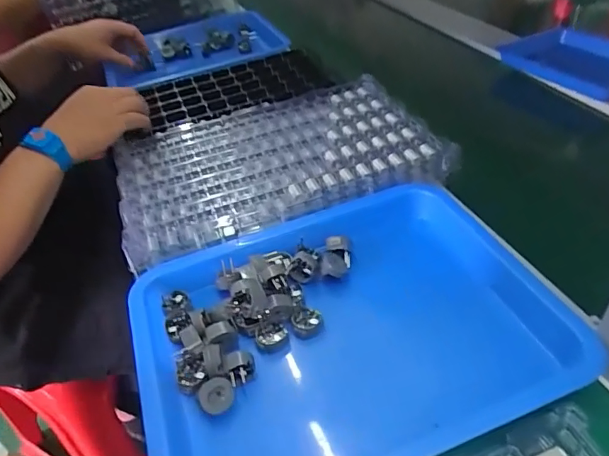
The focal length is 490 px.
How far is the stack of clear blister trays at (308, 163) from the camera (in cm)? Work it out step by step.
Opposite edges: (122, 246), (457, 145)
True size: about 42.8 cm
Apparent size = sqrt((457 - 122)^2 + (246 - 145)^2) = 350 px
Distance from the camera = focal length * true size / apparent size = 490 * 42.8 / 350 = 59.9 cm
